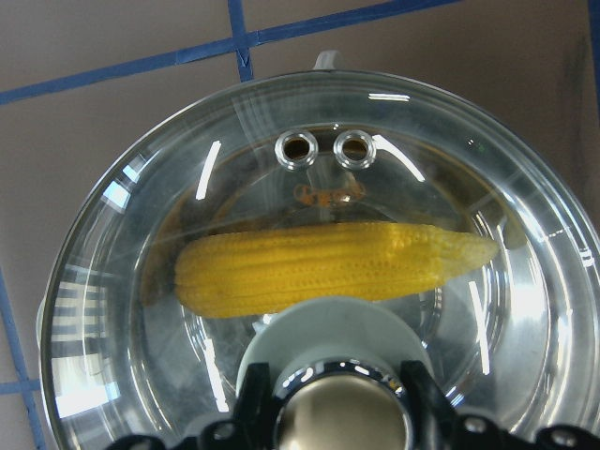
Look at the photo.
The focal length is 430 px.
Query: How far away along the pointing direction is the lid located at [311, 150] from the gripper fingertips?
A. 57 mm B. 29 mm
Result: A. 57 mm
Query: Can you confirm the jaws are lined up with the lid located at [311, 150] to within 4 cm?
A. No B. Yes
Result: A. No
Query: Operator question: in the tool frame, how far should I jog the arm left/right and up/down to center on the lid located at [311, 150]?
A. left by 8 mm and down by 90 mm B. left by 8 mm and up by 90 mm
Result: B. left by 8 mm and up by 90 mm
